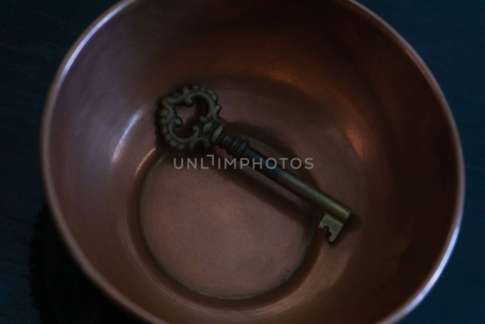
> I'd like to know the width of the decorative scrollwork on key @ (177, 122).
Around 0.023m, I'd say.
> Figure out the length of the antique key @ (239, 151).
0.072m.
